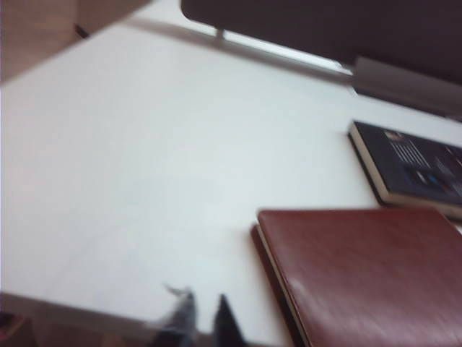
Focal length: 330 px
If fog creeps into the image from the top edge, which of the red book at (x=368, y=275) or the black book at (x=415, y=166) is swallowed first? the black book
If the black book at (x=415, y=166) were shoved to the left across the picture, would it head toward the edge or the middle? the middle
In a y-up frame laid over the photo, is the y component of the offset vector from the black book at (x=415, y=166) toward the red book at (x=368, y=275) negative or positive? negative
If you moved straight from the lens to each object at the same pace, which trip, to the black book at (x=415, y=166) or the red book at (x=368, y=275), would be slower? the black book
